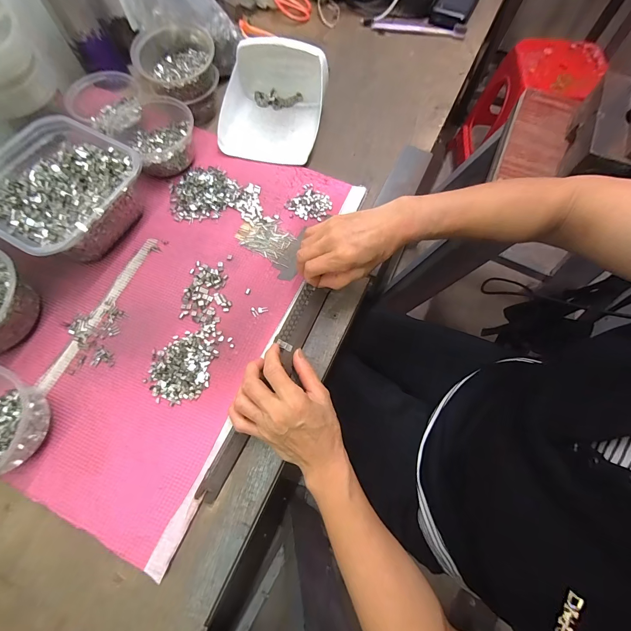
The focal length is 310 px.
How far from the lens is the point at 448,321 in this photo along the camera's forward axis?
1.192 meters

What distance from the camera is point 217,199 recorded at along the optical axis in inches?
17.58

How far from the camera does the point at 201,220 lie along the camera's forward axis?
1.449 feet

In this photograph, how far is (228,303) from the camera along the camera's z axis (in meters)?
0.397

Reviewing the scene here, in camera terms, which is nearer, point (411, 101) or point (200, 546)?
point (200, 546)

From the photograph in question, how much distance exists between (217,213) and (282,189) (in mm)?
104

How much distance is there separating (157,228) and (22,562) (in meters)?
0.399

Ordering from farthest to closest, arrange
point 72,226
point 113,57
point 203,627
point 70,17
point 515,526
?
point 113,57
point 70,17
point 72,226
point 203,627
point 515,526

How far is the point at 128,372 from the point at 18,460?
12.2 cm

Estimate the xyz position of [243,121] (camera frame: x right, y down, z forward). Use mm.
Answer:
(-118, -318, 505)

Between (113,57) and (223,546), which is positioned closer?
(223,546)

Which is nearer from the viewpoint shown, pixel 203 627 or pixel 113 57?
pixel 203 627

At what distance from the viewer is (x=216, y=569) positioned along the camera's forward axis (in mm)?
309

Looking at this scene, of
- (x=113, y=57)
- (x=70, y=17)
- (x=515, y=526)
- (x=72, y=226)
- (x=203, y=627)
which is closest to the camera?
(x=515, y=526)

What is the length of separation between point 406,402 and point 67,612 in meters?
0.468

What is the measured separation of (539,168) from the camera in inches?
21.17

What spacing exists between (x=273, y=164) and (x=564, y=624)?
1.833ft

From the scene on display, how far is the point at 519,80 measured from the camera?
0.982 m

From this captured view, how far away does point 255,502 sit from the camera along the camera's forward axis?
0.331 meters

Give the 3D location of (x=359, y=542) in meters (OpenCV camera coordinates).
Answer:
(0.042, 0.218, 0.295)

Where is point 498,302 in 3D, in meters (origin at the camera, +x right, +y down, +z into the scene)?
(0.665, -0.047, 1.120)

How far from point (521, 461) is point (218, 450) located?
0.292 meters

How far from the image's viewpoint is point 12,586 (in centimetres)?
30.0
